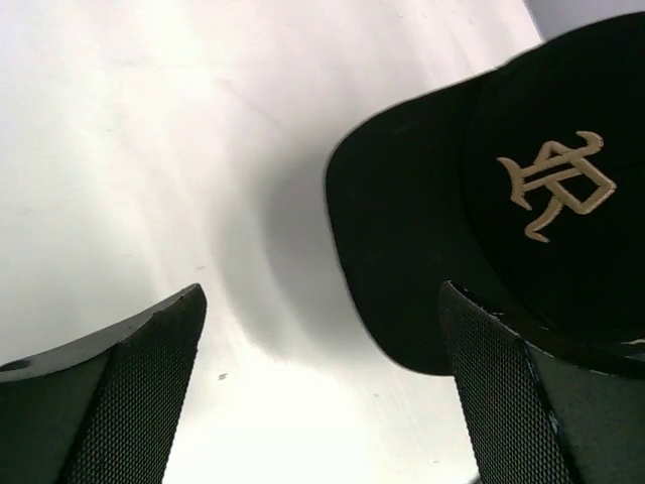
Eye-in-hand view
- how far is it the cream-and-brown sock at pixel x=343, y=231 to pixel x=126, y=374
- I can't find the cream-and-brown sock in this picture.
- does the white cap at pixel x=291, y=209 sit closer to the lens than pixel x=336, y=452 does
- This image doesn't seem to have a white cap in it.
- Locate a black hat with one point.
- x=524, y=202
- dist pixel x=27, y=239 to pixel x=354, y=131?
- 205 millimetres
